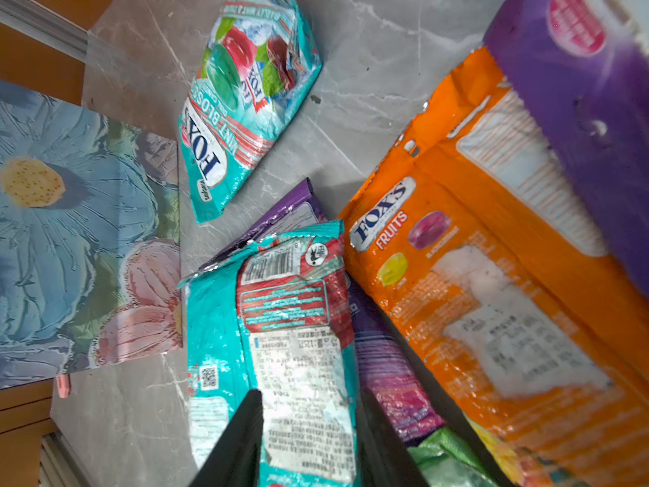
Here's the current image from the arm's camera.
Picture the camera frozen in place: which way must the green packet located at (449, 465) move to reach the horizontal centre of the image?
Answer:
left
From the gripper's fingertips, which is farther away: the purple plastic packet located at (636, 153) or the teal crinkly plastic packet located at (268, 312)?
Answer:
the purple plastic packet
quick one: does the green packet located at (449, 465) move right or left to get to the orange plastic packet located at (574, 380)?
Answer:
right
Seen from the camera, does the orange plastic packet located at (574, 380) have to move closer or farther to get over to the teal crinkly plastic packet located at (268, 312)?
Answer:
farther
